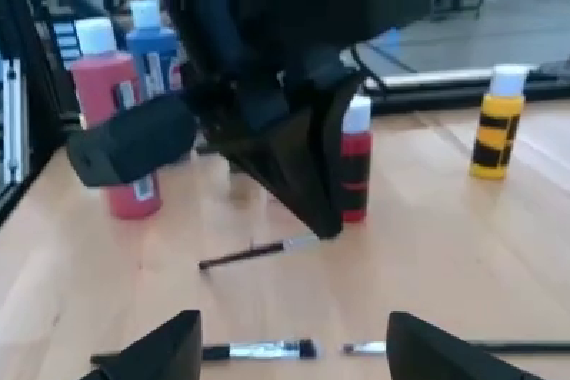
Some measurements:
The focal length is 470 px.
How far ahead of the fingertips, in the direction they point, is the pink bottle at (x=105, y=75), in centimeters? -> about 28.6 cm
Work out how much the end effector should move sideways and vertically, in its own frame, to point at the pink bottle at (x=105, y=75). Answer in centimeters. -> 12.8 cm left; 5.8 cm up
